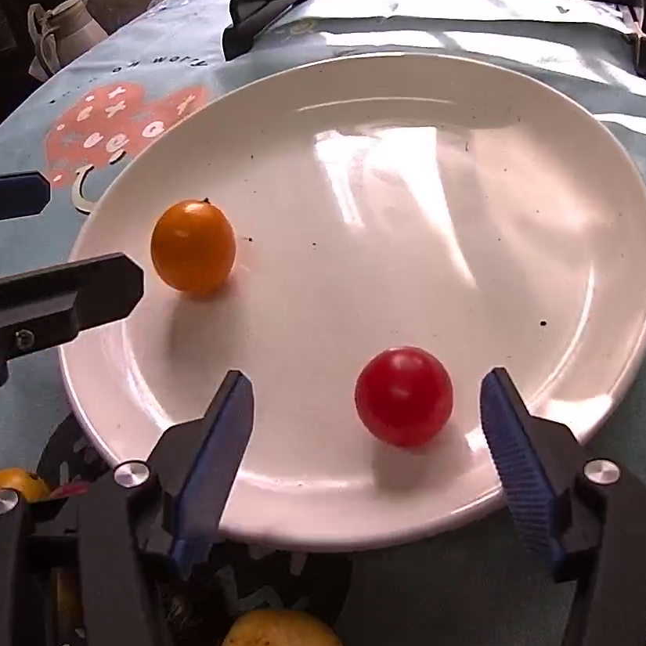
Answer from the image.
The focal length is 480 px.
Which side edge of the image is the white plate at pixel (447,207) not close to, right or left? left
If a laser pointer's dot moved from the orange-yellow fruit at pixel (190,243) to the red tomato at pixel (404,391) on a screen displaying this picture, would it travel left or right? right
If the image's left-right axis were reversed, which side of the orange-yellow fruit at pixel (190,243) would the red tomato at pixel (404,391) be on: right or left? left
